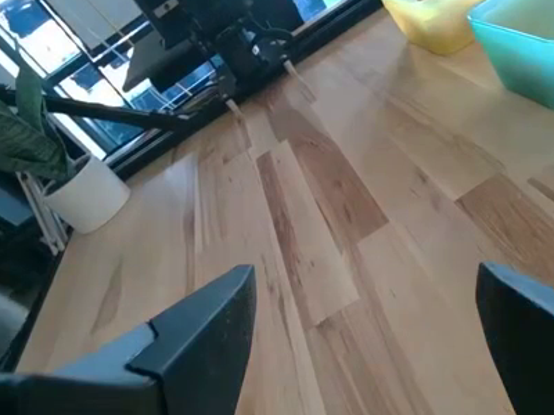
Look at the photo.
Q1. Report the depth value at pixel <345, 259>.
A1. 32.5 cm

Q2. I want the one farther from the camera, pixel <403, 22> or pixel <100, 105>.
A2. pixel <100, 105>

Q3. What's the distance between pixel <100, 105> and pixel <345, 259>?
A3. 52.9 cm

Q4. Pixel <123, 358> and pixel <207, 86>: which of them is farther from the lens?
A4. pixel <207, 86>

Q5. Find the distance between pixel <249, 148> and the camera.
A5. 57.3 cm

